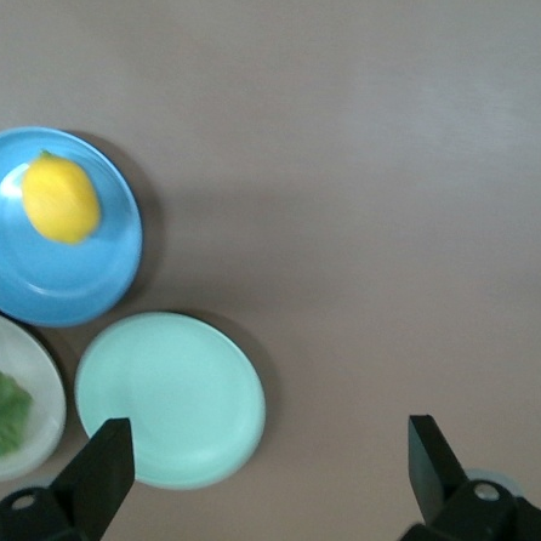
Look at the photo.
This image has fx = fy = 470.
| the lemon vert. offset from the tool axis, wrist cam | up: 3.1 in |
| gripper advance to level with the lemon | 10.8 in |
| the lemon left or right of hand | left |
